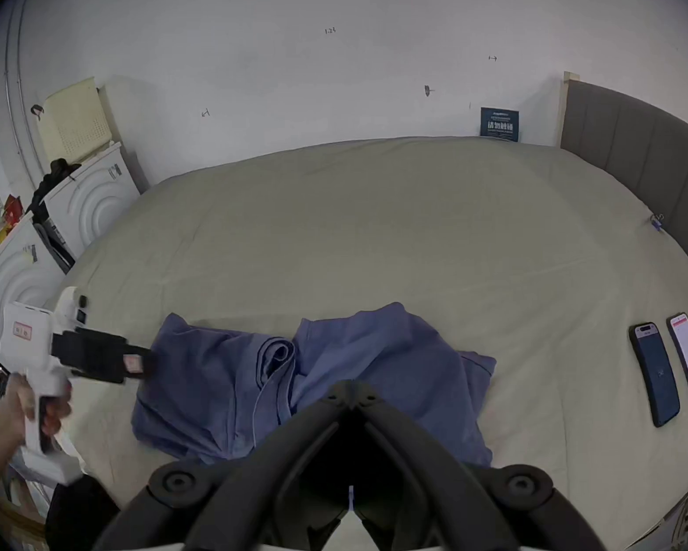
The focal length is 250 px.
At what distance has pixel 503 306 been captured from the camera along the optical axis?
0.859ft

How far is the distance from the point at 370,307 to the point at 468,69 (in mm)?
995

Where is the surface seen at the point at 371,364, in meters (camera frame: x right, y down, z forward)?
(0.024, 0.077, 0.207)

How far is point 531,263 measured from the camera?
29.6cm

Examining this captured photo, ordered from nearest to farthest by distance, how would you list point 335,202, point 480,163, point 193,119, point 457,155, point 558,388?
point 558,388, point 335,202, point 480,163, point 457,155, point 193,119

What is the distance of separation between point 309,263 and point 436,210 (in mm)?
250

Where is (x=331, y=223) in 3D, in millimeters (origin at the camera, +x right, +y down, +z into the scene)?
(-22, -95, 446)

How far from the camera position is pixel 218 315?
32.4 cm

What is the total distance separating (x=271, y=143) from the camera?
0.99m

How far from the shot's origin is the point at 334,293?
322mm

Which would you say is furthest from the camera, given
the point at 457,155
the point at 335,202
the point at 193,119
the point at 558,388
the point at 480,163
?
the point at 193,119

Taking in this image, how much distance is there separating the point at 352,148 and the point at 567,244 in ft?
2.38

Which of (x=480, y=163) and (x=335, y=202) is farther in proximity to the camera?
(x=480, y=163)

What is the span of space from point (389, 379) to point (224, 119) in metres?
1.23

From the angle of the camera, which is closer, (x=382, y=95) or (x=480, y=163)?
(x=480, y=163)

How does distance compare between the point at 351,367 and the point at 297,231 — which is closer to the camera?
the point at 351,367

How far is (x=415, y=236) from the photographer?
0.38 meters

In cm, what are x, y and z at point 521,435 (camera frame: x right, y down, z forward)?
(16.3, 15.0, 16.0)

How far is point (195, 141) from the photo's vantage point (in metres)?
1.00

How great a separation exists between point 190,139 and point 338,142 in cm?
78.1

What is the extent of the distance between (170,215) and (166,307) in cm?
47.5

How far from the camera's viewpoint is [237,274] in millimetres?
381

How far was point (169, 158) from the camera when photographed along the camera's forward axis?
107.1 centimetres
